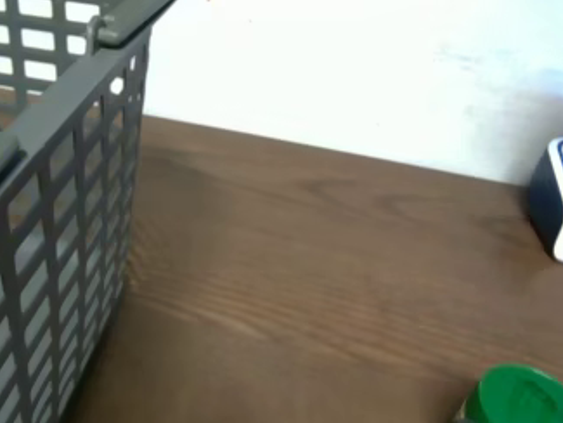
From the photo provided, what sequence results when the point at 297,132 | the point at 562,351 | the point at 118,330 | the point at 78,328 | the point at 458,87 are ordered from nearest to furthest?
the point at 78,328, the point at 118,330, the point at 562,351, the point at 458,87, the point at 297,132

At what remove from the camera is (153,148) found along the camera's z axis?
0.695 m

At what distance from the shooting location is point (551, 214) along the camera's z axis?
62.9cm

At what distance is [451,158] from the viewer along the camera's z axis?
0.745 metres

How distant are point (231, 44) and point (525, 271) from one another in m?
0.423

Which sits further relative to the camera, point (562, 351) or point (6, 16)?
point (562, 351)

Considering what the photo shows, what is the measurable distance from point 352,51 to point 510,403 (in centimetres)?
45.7

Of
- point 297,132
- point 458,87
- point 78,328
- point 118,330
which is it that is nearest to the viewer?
point 78,328

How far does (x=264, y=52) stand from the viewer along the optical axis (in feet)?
2.335

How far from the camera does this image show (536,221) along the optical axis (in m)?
0.672

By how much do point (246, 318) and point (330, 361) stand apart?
3.11 inches

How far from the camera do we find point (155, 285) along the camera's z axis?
49.8 cm

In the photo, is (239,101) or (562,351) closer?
(562,351)

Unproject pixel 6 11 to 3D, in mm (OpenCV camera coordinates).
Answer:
(-199, -145, 390)

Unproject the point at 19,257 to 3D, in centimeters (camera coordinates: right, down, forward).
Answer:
(-10.8, 1.9, 21.9)

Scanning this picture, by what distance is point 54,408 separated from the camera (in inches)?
12.43

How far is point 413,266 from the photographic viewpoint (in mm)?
583

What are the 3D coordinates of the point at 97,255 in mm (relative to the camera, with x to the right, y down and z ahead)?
(-110, 26, 323)

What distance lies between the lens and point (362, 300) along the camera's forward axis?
0.530 metres

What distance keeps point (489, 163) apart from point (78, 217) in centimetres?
59.3

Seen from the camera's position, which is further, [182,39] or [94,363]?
[182,39]

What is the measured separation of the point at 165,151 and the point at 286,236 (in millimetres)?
206

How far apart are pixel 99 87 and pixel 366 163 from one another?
1.806 feet
